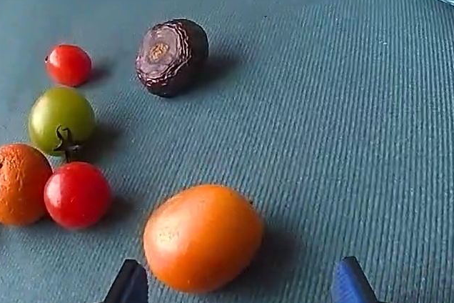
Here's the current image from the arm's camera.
<question>Turn the photo upside down with a half-turn. Is the green fruit at pixel (59,114) then to the right or left of the smooth orange fruit at pixel (202,237)?</question>
<answer>right</answer>
<question>Suppose the picture is mirrored top-to-bottom. Is the green fruit at pixel (59,114) then to the left or right of the smooth orange fruit at pixel (202,237)?</question>
<answer>left</answer>
